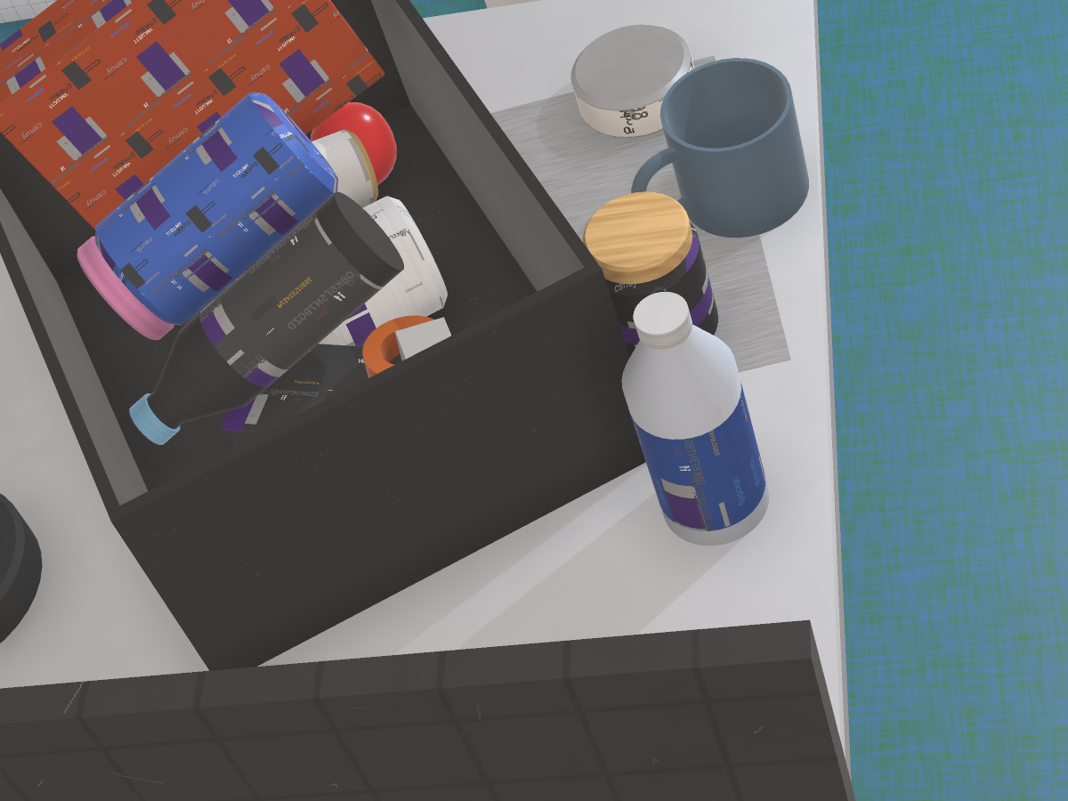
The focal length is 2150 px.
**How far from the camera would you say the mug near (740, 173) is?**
4.5 feet

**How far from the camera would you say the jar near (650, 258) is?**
4.2 feet

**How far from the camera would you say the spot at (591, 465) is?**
4.2 feet

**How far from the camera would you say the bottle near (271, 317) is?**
4.1 feet

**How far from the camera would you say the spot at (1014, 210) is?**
7.7 feet

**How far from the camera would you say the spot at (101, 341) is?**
4.9 feet

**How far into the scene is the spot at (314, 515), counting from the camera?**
4.0 feet

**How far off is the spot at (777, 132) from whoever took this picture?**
4.4 feet

